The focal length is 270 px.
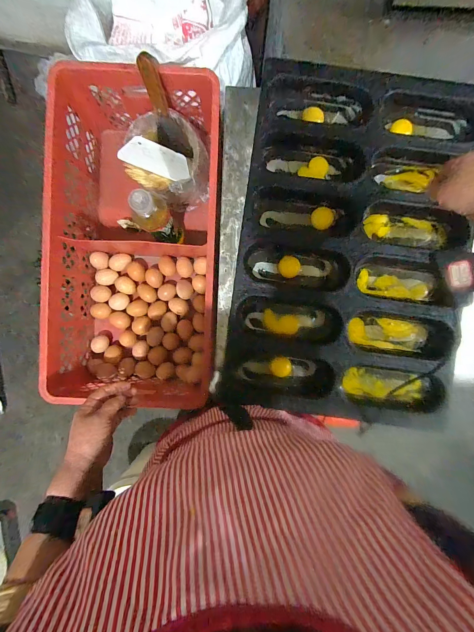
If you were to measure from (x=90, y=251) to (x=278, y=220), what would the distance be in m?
0.455

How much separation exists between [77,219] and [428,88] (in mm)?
742

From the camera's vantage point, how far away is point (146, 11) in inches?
23.94

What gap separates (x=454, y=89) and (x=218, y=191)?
0.451m

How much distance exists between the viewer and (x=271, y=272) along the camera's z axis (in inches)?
19.94

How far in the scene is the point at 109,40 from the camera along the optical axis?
63.9 cm

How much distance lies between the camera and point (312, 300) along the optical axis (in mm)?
499

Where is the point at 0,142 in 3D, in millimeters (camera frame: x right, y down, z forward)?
(-1179, -863, 1360)

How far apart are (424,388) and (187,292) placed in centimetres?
53.6

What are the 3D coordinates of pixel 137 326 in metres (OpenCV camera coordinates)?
(-0.249, 0.026, 0.681)

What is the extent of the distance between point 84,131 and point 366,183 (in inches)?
24.62

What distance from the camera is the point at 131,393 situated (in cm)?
45.3

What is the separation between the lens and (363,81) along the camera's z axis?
18.48 inches

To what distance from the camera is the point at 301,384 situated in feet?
1.659

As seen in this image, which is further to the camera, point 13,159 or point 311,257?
point 13,159

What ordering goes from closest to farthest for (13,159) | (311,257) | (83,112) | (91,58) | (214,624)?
(214,624) → (311,257) → (91,58) → (83,112) → (13,159)

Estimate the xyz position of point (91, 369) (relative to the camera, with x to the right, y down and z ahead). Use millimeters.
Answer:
(-343, 125, 642)

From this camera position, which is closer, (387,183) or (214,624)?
(214,624)

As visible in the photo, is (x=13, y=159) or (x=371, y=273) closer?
(x=371, y=273)

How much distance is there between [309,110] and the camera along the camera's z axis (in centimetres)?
49.0

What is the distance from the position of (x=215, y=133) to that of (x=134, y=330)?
1.540ft

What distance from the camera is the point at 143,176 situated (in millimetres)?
587

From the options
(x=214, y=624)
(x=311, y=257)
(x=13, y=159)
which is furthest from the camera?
(x=13, y=159)
